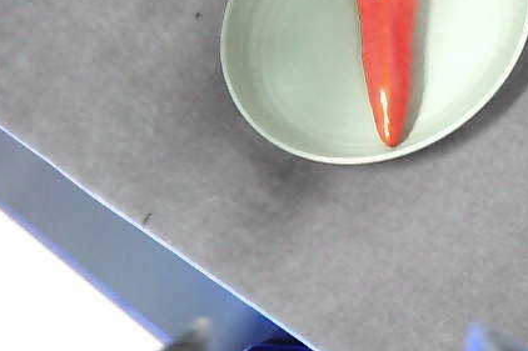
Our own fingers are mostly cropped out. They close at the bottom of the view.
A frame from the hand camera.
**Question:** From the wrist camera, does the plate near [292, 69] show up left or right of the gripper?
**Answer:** left

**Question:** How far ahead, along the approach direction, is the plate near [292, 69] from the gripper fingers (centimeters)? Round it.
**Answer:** 29cm

